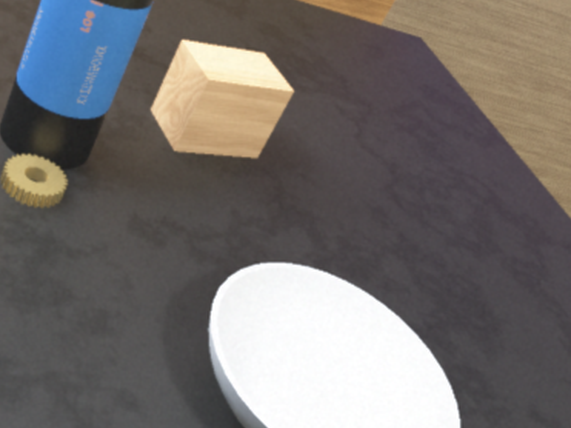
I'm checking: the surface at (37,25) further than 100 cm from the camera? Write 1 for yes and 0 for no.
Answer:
0
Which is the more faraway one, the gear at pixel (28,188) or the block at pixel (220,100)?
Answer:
block
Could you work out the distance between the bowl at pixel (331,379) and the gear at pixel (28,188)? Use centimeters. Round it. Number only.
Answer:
20
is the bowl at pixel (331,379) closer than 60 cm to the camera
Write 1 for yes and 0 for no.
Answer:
1
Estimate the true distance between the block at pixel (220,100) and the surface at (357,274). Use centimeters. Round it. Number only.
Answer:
15
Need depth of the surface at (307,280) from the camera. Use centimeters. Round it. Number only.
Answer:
47
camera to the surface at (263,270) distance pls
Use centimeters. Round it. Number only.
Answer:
46
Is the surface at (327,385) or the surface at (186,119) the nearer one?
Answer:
surface at (327,385)
